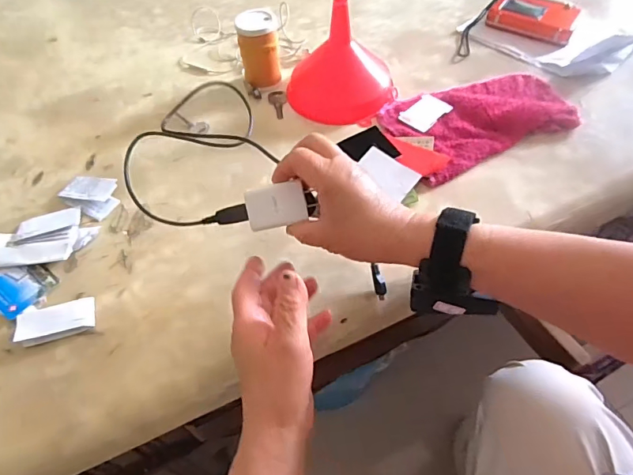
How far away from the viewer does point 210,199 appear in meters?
0.498

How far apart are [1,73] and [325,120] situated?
50.4 centimetres

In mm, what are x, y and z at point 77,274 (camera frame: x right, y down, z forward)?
(-240, 37, 449)

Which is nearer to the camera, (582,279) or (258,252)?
(582,279)

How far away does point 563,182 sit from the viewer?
1.656 ft

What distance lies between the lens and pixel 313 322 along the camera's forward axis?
376 millimetres

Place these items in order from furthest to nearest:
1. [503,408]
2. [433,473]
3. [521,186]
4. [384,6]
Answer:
[433,473] → [384,6] → [521,186] → [503,408]

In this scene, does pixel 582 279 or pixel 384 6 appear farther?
pixel 384 6

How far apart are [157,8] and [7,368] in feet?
2.094

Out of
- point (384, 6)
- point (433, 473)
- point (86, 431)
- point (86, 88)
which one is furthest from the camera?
point (433, 473)

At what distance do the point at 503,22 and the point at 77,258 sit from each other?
2.149 ft

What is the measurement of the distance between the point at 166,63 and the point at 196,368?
1.559ft

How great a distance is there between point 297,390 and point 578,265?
0.199m

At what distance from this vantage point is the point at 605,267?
0.286m

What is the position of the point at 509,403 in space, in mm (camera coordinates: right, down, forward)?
(185, 160, 443)

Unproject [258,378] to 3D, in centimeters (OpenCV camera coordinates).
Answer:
(-3.9, 9.3, 30.0)

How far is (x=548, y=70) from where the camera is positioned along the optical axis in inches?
24.43

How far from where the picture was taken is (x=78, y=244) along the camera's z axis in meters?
0.465

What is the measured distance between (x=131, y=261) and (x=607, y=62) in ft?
2.151

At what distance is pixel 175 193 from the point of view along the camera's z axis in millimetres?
504

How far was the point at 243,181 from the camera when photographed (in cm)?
51.3

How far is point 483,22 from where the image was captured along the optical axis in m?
0.686

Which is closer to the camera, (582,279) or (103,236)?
(582,279)
